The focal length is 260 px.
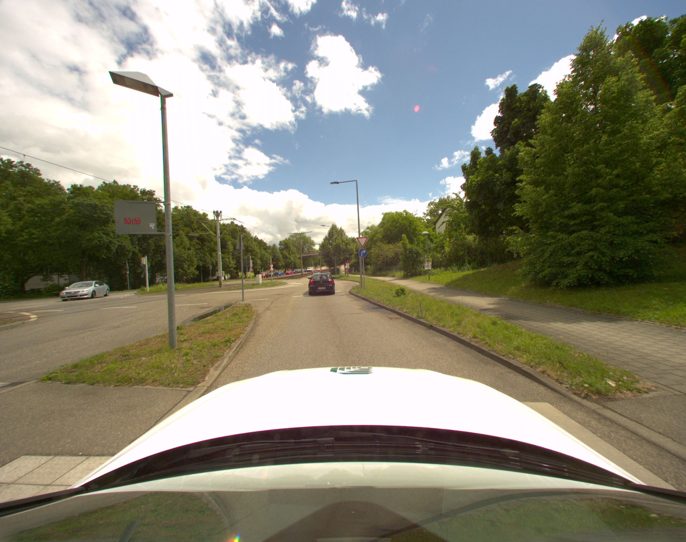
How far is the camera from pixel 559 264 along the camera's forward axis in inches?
364

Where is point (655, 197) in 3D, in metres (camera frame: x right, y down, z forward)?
(9.05, -2.10, 7.55)

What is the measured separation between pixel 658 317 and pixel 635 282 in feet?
10.9

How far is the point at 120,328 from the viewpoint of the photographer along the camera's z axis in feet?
25.2

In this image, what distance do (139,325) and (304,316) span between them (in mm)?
5143

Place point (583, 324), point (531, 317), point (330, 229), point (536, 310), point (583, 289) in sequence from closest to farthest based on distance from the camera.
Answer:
1. point (583, 324)
2. point (531, 317)
3. point (536, 310)
4. point (583, 289)
5. point (330, 229)

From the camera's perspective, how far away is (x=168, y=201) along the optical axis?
4.78 m

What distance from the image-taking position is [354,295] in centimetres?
1556

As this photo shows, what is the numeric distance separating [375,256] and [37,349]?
3245 centimetres

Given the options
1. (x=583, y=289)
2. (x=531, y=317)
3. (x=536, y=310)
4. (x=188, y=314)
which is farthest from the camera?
(x=188, y=314)

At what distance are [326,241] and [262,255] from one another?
29452 mm

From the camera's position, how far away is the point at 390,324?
7197 mm

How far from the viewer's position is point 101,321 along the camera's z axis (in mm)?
9112

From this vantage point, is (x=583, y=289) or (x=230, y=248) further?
(x=230, y=248)

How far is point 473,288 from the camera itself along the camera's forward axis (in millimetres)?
13409

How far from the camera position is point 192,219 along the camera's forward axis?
165 feet

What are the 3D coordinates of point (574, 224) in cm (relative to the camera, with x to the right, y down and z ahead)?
(774, -151, 876)

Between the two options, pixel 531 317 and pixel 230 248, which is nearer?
pixel 531 317

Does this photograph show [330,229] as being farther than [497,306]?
Yes

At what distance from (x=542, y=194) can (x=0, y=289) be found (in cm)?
5040

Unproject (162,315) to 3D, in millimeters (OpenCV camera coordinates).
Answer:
(-7239, 1767, 10020)

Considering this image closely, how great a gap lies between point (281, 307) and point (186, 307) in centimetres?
472

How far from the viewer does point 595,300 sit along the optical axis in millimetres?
7263
